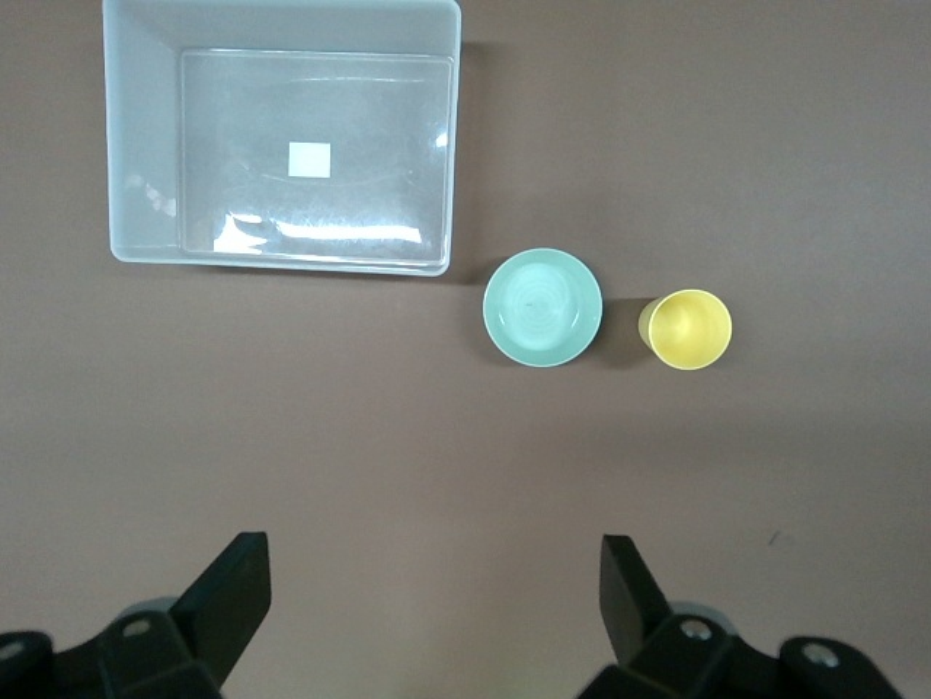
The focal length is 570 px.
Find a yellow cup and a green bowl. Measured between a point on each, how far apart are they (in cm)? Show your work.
Yellow cup: at (687, 324), depth ≈ 58.7 cm
Green bowl: at (541, 312), depth ≈ 61.2 cm
Gap in the image plane ≈ 15.0 cm
Depth gap = 61.2 − 58.7 = 2.5 cm
Total distance = √(gap in the image plane² + depth gap²) = √(15.0² + 2.5²) = 15.2 cm
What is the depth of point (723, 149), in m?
0.583
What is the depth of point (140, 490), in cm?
65.2
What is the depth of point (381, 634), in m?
0.661
